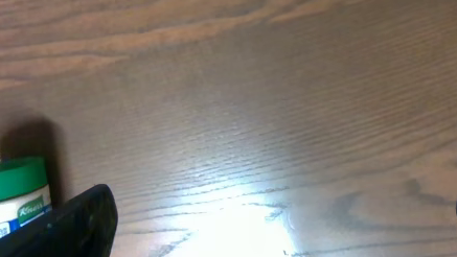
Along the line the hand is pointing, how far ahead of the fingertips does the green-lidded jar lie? That'd be 5.5 inches.
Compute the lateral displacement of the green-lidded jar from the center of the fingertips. My estimate is 9.0 inches to the left.
